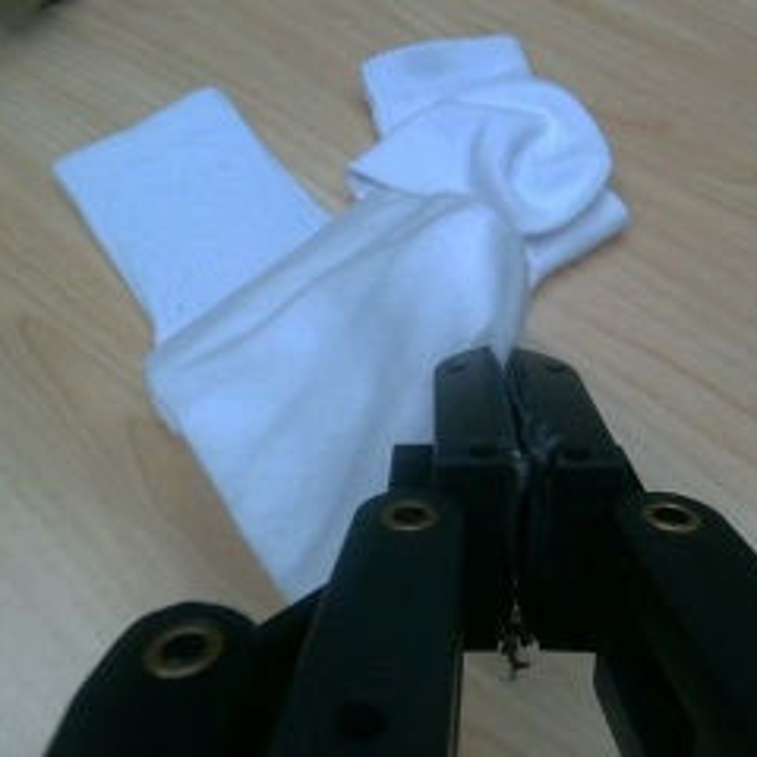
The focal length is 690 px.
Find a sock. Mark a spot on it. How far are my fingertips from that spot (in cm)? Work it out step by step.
Where the fingertips would meet: pixel (485, 418), depth ≈ 11.2 cm
Sock: pixel (193, 203), depth ≈ 25.1 cm
Forward = object depth - fingertip depth = 25.1 - 11.2 = 13.9 cm
Right of the fingertips ≈ -9.6 cm
Down from the fingertips ≈ -7.1 cm
Total distance = sqrt(forward^2 + right^2 + down^2) = sqrt(13.9^2 + (-9.6)^2 + (-7.1)^2) = 18.3 cm
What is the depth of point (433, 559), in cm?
6.6
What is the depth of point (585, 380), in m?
0.220
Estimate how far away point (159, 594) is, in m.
0.185
